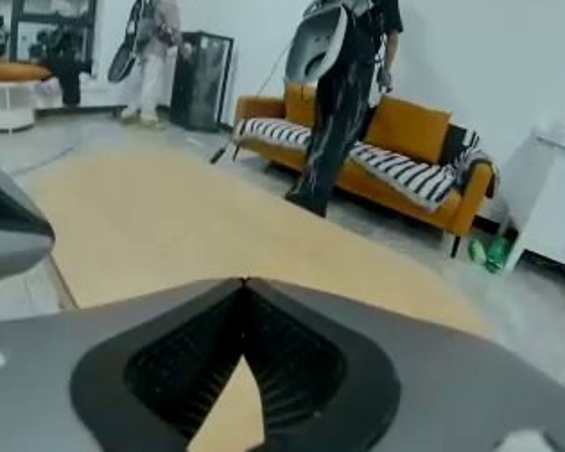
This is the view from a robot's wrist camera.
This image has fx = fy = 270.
The distance between the lens and the surface at (183, 106) is 8 feet.
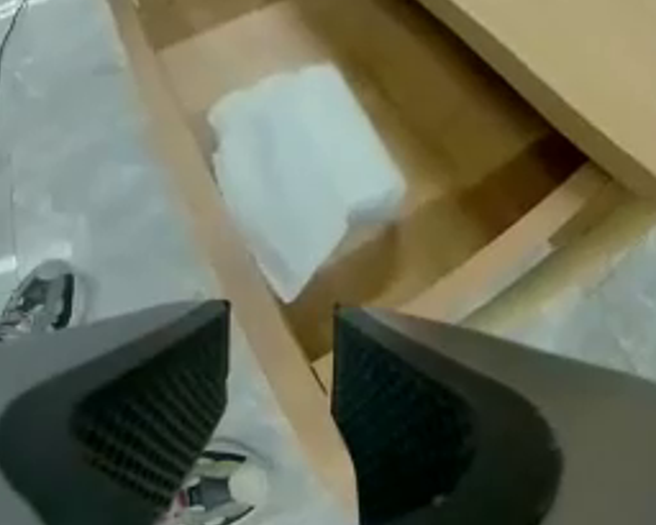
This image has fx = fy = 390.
The distance between the lens and the surface at (137, 193) is 2 feet.
